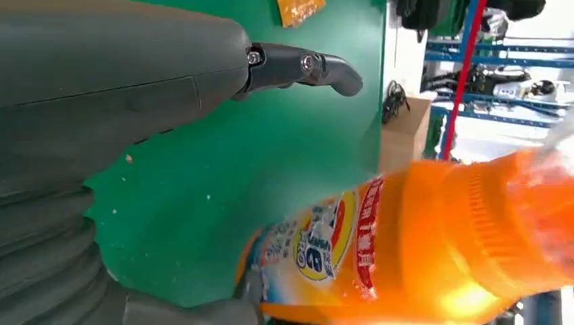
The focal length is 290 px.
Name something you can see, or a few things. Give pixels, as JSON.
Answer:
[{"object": "bottle", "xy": [420, 251]}]

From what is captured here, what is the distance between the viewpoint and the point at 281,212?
507 millimetres

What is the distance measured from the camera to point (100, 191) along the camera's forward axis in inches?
9.76

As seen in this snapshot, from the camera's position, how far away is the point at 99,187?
0.25 meters
